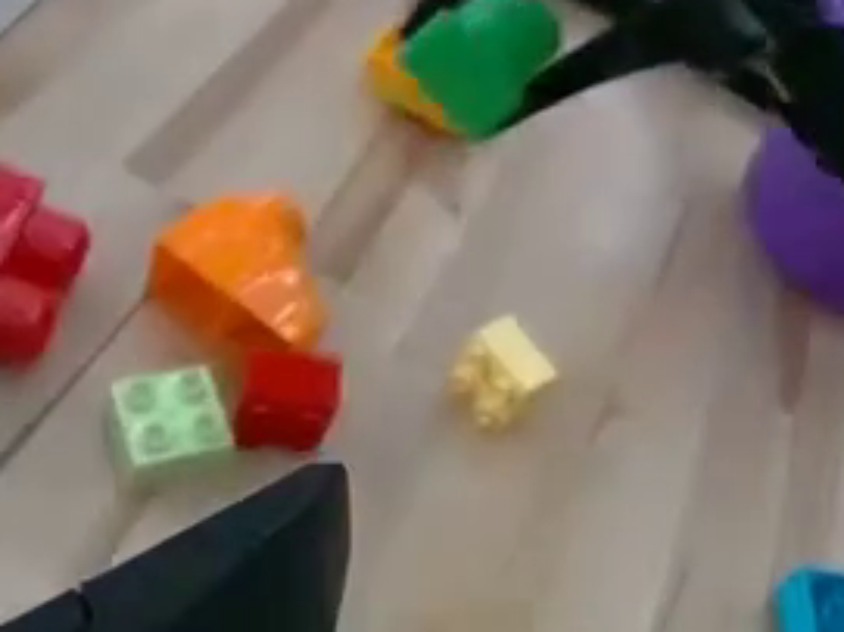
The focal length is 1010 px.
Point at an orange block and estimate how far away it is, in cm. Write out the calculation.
Pixel: (232, 284)
Edges: (146, 284), (308, 268)
Apparent span = √((308 − 146)² + (284 − 268)²) = 163 px
Actual span ≈ 5.8 cm
Distance from the camera = focal length × actual span ÷ apparent span = 1010 × 5.8 ÷ 163 = 35.9 cm
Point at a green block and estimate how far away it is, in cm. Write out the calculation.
Pixel: (481, 48)
Edges: (437, 101), (538, 0)
Apparent span = √((538 − 437)² + (101 − 0)²) = 143 px
Actual span ≈ 3.9 cm
Distance from the camera = focal length × actual span ÷ apparent span = 1010 × 3.9 ÷ 143 = 27.5 cm
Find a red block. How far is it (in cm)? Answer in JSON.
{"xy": [1, 269], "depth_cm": 32.2}
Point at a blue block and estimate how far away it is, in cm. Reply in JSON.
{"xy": [826, 611], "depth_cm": 38.5}
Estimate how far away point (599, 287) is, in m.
0.472
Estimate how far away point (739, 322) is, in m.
0.500
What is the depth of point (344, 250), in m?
0.422
